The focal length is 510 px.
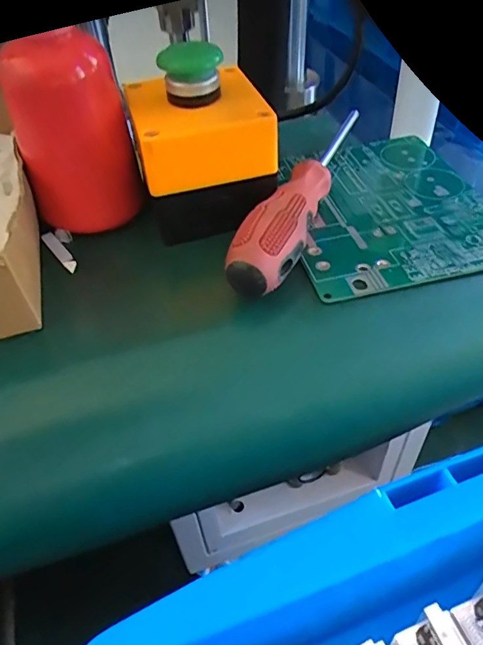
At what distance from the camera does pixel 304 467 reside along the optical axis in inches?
10.82

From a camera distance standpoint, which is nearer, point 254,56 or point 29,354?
point 29,354

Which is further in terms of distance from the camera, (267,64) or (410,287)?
(267,64)

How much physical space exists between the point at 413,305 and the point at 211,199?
0.121 metres

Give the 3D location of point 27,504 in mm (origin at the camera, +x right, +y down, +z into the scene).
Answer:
(-98, 83, 235)

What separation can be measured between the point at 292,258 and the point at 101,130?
128 millimetres

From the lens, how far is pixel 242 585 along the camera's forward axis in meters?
0.223

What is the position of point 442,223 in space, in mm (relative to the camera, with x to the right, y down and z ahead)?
(115, -57, 293)

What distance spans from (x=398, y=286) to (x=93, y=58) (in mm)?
197

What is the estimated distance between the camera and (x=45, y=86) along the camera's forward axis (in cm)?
25.9

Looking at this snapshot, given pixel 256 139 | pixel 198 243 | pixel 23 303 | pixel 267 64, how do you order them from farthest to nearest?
pixel 267 64
pixel 198 243
pixel 256 139
pixel 23 303

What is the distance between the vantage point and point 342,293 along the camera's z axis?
0.849ft

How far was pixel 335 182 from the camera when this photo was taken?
0.327m

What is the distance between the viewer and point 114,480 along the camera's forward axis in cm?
24.1

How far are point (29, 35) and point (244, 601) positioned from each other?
0.929 feet

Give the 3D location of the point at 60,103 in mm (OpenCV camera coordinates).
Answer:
(-91, -110, 257)

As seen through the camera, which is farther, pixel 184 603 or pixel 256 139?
pixel 256 139

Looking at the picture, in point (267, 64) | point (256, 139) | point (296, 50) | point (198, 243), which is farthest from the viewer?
point (296, 50)

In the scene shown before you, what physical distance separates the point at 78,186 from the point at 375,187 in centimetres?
18.1

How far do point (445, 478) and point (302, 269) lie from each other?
0.128 m

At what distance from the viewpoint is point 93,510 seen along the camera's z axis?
24.1 cm

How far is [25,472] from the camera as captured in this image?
9.37 inches

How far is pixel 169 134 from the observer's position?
0.254 m
